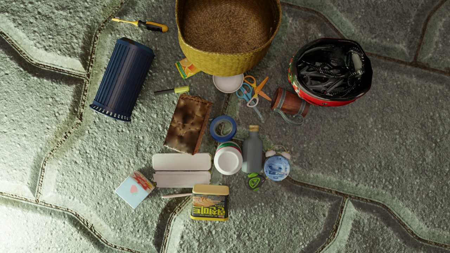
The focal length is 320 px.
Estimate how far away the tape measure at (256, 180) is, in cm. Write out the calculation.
Edge pixels: (259, 174), (248, 188)
Actual size parallel to the image plane ~ 6.3 cm
Size in pixels = sqrt((259 - 248)**2 + (188 - 174)**2) = 18 px
Distance = focal length * actual size / size in pixels = 320 * 6.3 / 18 = 112.0 cm
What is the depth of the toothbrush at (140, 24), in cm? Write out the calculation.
Edge pixels: (112, 18), (168, 29)
Actual size parallel to the image plane ~ 19.5 cm
Size in pixels = sqrt((168 - 112)**2 + (29 - 18)**2) = 57 px
Distance = focal length * actual size / size in pixels = 320 * 19.5 / 57 = 109.5 cm
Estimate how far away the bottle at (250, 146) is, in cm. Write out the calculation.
Edge pixels: (253, 124), (251, 173)
Actual size parallel to the image plane ~ 16.7 cm
Size in pixels = sqrt((253 - 251)**2 + (173 - 124)**2) = 49 px
Distance = focal length * actual size / size in pixels = 320 * 16.7 / 49 = 109.1 cm
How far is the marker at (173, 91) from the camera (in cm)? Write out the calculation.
Edge pixels: (154, 94), (189, 88)
Actual size parallel to the image plane ~ 12.4 cm
Size in pixels = sqrt((189 - 154)**2 + (94 - 88)**2) = 36 px
Distance = focal length * actual size / size in pixels = 320 * 12.4 / 36 = 110.2 cm
